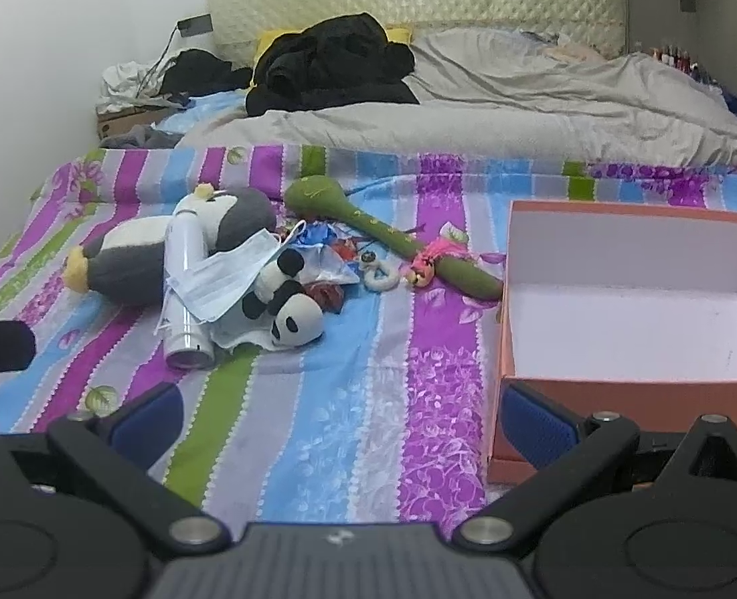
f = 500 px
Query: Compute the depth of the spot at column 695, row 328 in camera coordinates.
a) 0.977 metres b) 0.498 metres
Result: b
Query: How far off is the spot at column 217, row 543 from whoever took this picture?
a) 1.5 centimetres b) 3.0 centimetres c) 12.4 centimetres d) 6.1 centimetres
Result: d
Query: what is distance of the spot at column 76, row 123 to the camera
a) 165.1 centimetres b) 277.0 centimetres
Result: a
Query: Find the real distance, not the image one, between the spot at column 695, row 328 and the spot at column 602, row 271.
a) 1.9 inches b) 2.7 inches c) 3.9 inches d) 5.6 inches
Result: d
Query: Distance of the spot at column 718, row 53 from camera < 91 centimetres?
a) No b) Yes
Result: a
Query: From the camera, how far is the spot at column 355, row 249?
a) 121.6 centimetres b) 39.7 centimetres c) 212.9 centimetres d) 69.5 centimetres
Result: d
